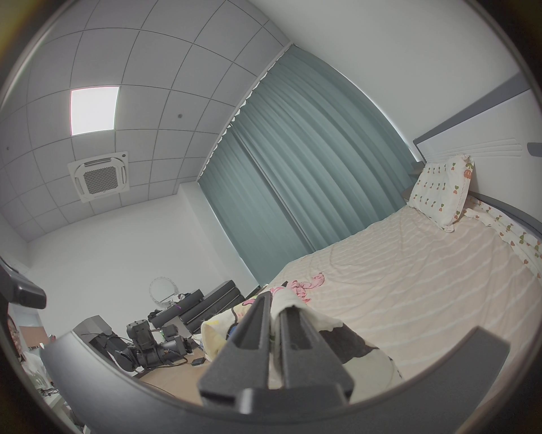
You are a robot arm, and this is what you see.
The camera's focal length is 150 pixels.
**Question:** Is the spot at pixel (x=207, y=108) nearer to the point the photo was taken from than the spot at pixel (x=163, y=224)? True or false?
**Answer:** True.

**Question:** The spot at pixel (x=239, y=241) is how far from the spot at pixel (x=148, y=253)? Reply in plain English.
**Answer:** The real-world distance between the spot at pixel (x=148, y=253) and the spot at pixel (x=239, y=241) is approximately 6.0 feet.

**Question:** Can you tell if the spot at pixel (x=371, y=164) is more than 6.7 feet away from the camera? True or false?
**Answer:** False.

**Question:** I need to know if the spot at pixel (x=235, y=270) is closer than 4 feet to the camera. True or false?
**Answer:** False.

